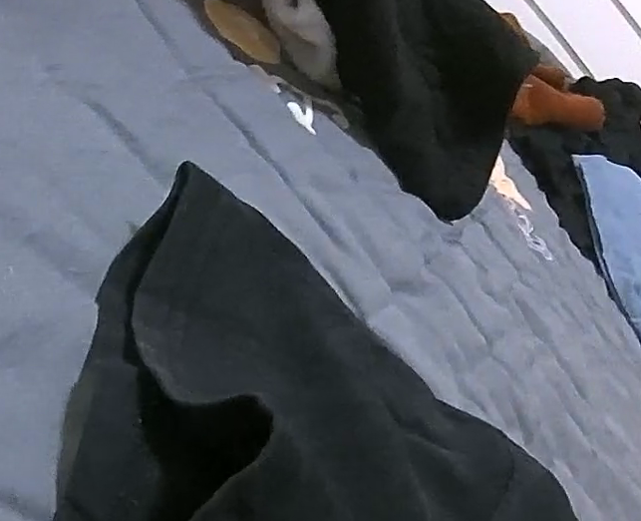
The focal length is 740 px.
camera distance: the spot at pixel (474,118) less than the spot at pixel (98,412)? No.
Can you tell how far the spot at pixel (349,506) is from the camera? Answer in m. About 0.23m.
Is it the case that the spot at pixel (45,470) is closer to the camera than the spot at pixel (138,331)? Yes.
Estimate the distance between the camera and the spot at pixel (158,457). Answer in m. About 0.17m.
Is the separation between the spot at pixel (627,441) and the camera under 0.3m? No.
